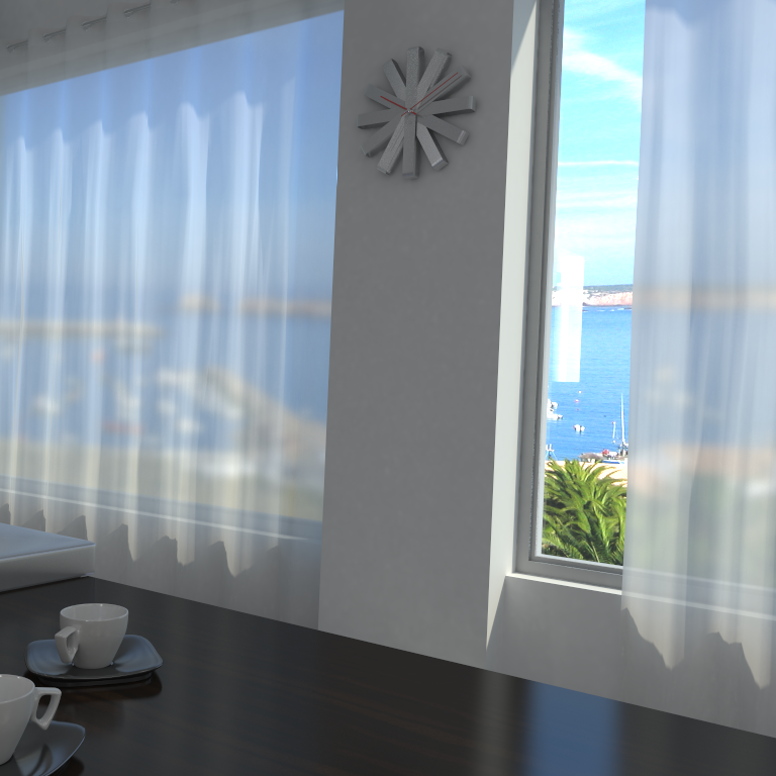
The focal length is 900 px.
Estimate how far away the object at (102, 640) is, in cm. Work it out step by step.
Edge pixels: (26, 666), (160, 655)
Physical size ≈ 15.6 cm
Size in the image = sqrt((160 - 26)^2 + (666 - 655)^2) = 134 px
Distance = focal length * physical size / size in the image = 900 * 15.6 / 134 = 104.8 cm
